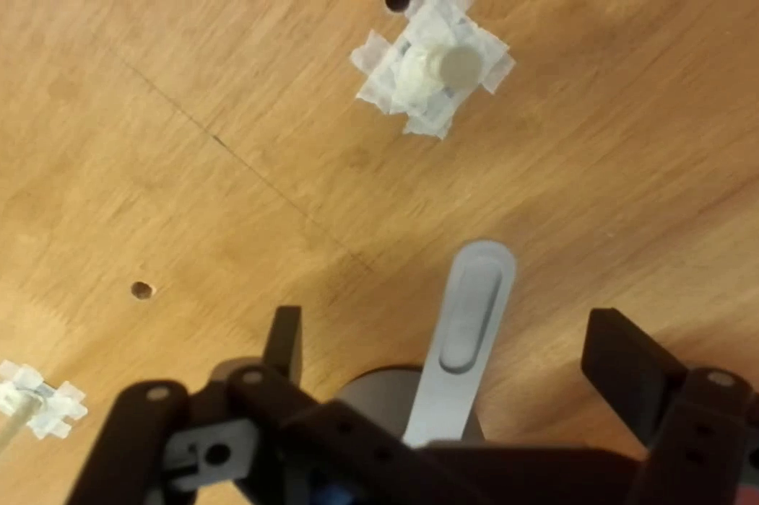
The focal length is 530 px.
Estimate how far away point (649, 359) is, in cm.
12.7
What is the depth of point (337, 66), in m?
0.183
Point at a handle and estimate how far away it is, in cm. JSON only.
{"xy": [465, 325], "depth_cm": 16.5}
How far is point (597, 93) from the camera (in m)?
0.181
